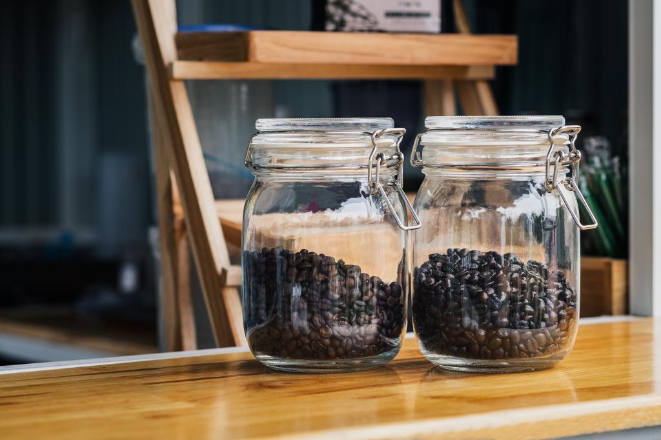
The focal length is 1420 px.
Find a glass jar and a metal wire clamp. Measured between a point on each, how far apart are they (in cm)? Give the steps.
Glass jar: at (496, 243), depth ≈ 98.0 cm
Metal wire clamp: at (567, 181), depth ≈ 100.6 cm
Difference across the image ≈ 6.9 cm
Depth difference = 100.6 − 98.0 = 2.6 cm
Total distance = √(difference across the image² + depth difference²) = √(6.9² + 2.6²) = 7.4 cm
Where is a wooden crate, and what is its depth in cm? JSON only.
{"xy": [603, 286], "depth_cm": 133.1}
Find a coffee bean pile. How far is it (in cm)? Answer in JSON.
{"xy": [492, 306], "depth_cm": 97.0}
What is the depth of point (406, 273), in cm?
101.3
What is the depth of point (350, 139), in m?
0.981
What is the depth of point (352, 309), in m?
0.969
